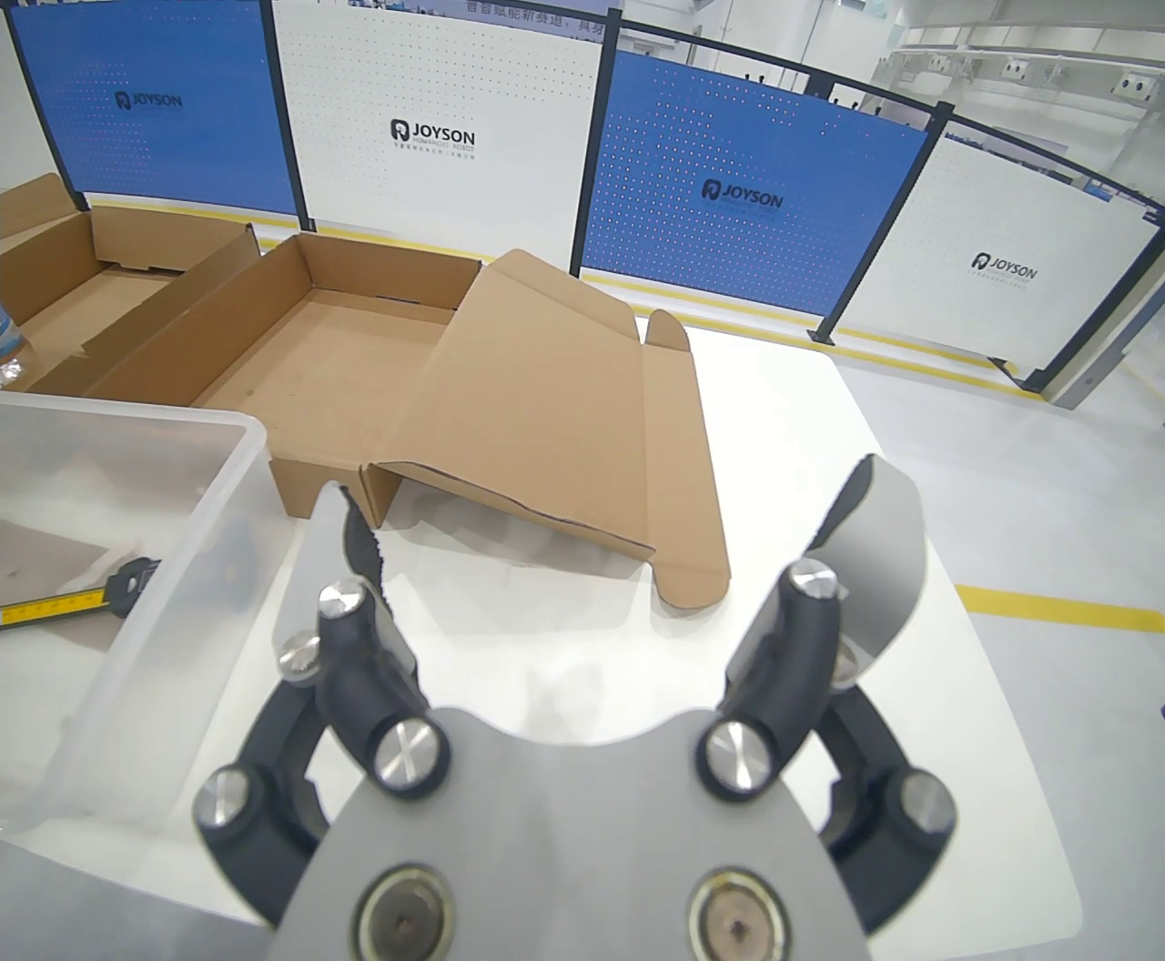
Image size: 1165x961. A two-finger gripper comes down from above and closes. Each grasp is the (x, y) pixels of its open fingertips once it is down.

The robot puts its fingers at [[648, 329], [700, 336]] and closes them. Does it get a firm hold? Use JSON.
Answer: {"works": false, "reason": "finger_hits_object"}

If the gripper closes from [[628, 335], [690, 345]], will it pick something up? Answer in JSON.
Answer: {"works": false, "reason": "slips"}

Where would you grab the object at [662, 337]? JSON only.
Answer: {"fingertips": [[634, 329], [694, 339]]}

